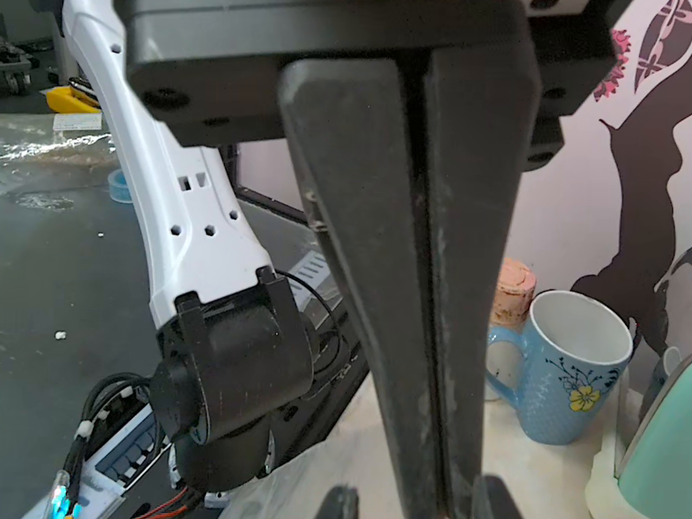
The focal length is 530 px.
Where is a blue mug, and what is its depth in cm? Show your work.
Location: (580, 327)
Opposite edges: (508, 402), (621, 320)
Apparent size = √((621 − 508)² + (402 − 320)²) = 140 px
Real size ≈ 11.4 cm
Distance from the camera = focal length × real size ÷ apparent size = 530 × 11.4 ÷ 140 = 43.2 cm
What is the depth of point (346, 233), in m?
0.092
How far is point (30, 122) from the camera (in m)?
0.640
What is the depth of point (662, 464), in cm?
35.8
